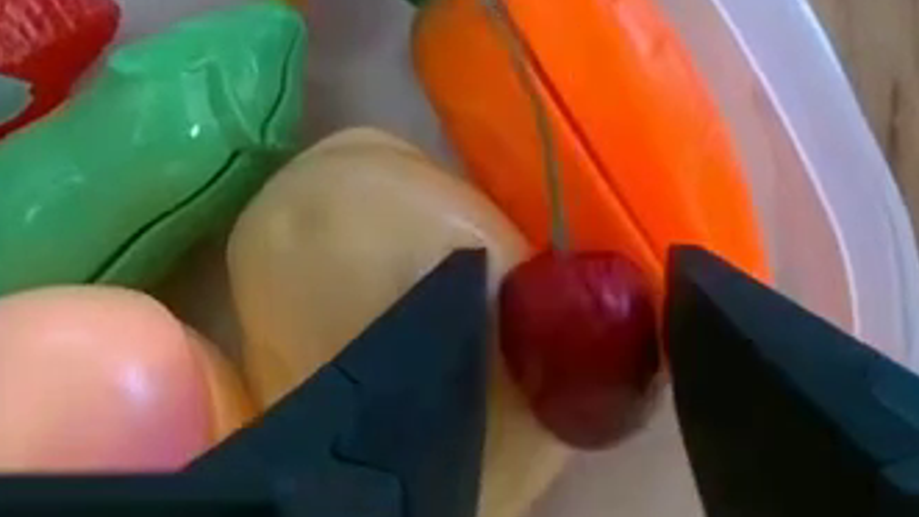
Moving the orange carrot near 656,195 over to the red strawberry near 20,26 requires a horizontal shift in the frame to the left.
With the red strawberry near 20,26 as the reference, the small red toy cherry near 576,298 lies to the right in the picture.
In image terms, the vertical direction the orange carrot near 656,195 must move to reach the red strawberry near 20,26 is up.
Pushing the small red toy cherry near 576,298 to the red strawberry near 20,26 moves it, in depth from the camera, farther
The small red toy cherry near 576,298 is the target; the vertical direction the red strawberry near 20,26 needs to travel in the image is down.
